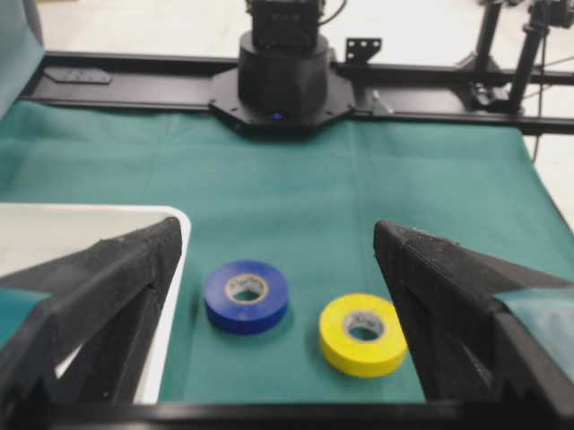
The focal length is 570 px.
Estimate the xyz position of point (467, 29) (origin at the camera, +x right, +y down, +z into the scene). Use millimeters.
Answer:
(882, -850, 2666)

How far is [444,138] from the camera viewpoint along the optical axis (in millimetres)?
781

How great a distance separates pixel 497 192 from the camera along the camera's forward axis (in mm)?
681

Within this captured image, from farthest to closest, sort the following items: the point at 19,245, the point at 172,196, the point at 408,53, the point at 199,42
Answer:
the point at 199,42, the point at 408,53, the point at 172,196, the point at 19,245

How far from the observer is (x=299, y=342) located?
0.483 metres

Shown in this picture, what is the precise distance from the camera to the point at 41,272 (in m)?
0.110

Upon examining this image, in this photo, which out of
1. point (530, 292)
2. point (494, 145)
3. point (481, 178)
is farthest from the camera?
point (494, 145)

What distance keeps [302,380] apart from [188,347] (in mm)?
99

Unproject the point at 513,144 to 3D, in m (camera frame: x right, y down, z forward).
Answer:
(0.318, -0.089, 0.774)

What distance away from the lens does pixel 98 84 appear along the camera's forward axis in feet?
2.878

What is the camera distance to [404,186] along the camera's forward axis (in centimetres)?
68.2

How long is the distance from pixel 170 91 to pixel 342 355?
1.814 feet

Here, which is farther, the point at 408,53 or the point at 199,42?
the point at 199,42

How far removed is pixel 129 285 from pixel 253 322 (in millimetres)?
371

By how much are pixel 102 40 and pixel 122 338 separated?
9.469ft

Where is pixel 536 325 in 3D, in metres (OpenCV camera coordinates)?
(0.041, 0.018, 0.091)

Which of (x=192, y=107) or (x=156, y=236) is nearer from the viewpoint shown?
(x=156, y=236)

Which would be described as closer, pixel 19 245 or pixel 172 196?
pixel 19 245

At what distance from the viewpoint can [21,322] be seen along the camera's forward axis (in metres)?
0.090

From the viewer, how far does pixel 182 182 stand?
67.1 centimetres

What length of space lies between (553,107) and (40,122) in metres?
0.809

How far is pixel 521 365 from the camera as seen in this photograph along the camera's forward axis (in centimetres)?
8.9

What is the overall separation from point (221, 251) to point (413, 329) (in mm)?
446
